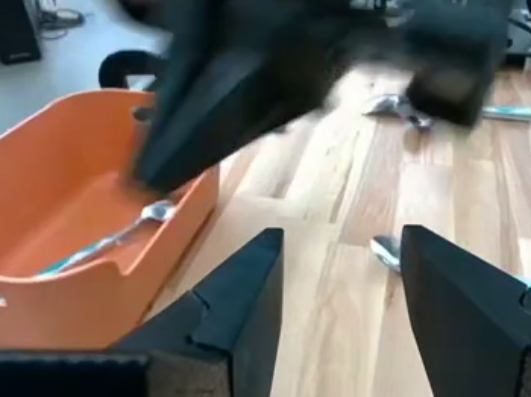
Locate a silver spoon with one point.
[125, 229]
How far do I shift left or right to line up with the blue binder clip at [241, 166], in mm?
not in view
